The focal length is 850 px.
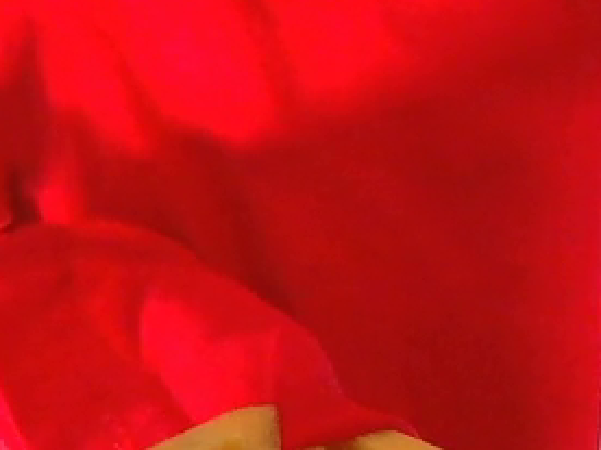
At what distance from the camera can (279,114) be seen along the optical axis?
0.187 meters

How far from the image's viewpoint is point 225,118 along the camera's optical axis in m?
0.190

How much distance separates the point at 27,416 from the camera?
0.160 m

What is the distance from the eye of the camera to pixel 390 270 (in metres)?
0.184

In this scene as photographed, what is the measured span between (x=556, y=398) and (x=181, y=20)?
0.373 feet

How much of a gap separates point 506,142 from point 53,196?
4.09 inches

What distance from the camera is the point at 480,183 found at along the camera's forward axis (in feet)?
0.584

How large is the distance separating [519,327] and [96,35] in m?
0.115

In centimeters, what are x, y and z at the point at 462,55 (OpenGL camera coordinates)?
(3.4, 3.6, -17.6)

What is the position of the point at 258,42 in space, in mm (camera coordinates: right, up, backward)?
(-10, 41, -186)

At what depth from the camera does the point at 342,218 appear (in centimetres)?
18.5

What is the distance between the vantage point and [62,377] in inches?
6.36

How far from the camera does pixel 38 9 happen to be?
7.98 inches

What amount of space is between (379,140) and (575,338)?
0.056 m

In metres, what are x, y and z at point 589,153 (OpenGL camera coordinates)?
(0.058, 0.015, -0.172)

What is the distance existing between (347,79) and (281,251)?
0.132ft

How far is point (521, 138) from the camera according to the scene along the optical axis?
175 mm

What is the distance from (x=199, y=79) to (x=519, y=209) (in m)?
0.075
